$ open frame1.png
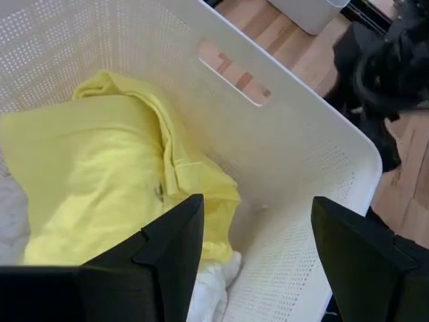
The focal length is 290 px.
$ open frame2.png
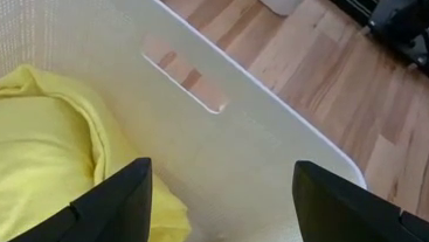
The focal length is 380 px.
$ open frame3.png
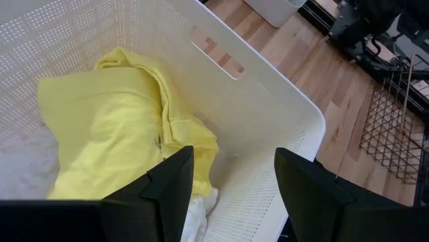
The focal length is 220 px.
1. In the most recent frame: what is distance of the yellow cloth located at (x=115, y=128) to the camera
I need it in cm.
22.8 cm
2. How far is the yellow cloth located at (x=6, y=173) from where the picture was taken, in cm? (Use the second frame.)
23.7 cm
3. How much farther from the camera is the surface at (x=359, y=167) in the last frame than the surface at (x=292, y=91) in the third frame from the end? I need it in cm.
29.0 cm
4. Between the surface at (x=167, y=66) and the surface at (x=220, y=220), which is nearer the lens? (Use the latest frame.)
the surface at (x=220, y=220)
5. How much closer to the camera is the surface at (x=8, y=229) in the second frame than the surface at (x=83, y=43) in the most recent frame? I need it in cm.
5.3 cm
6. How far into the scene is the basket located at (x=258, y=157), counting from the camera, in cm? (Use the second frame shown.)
29.4 cm
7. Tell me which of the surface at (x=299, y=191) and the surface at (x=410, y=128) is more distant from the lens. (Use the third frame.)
the surface at (x=410, y=128)
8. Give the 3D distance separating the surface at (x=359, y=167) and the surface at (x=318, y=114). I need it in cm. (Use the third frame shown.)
39.9 cm
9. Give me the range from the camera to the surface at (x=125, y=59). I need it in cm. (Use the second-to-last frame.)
30.2 cm
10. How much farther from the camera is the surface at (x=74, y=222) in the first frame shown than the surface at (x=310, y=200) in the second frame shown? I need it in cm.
12.7 cm
